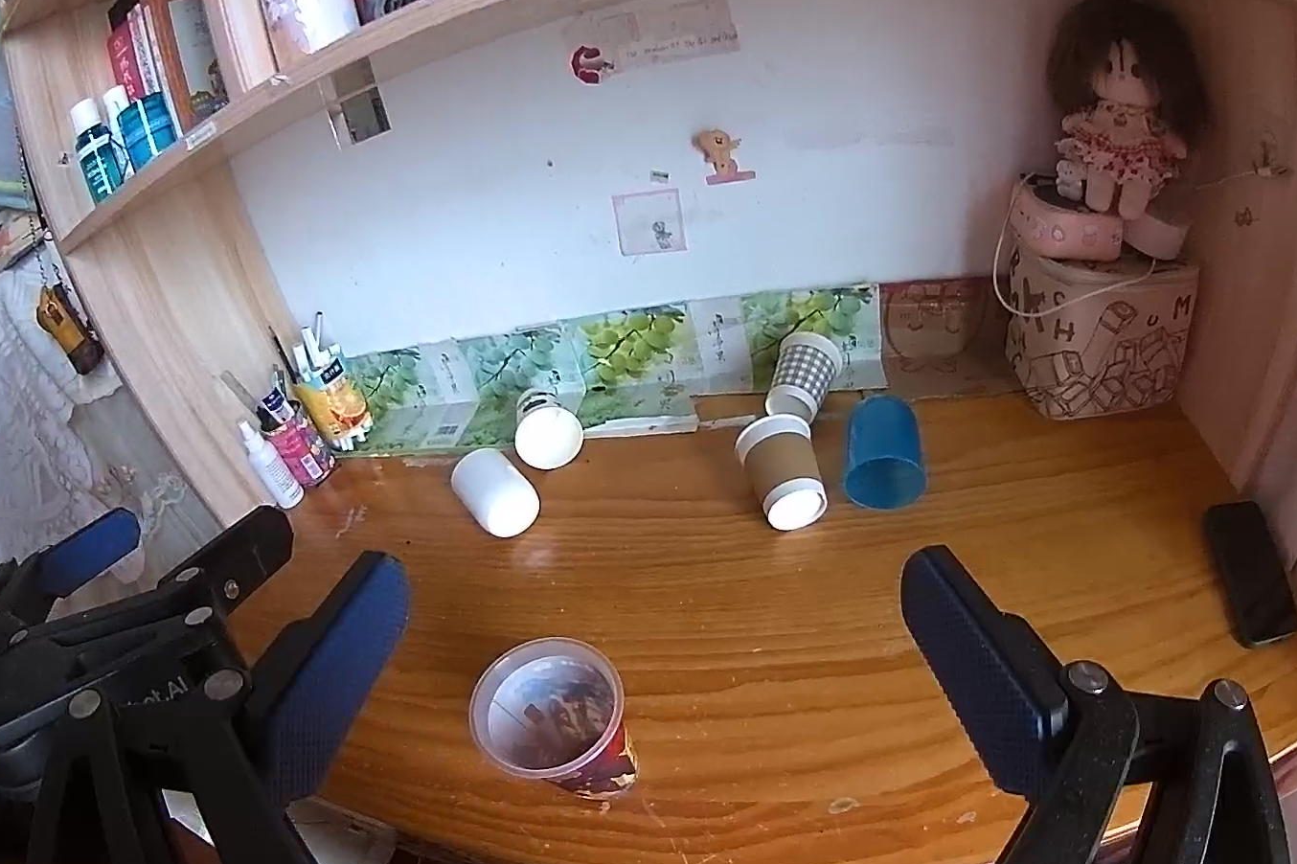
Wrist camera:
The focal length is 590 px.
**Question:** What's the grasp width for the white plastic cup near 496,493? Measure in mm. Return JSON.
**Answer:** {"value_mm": 63}

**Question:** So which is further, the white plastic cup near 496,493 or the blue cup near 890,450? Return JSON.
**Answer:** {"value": "white plastic cup"}

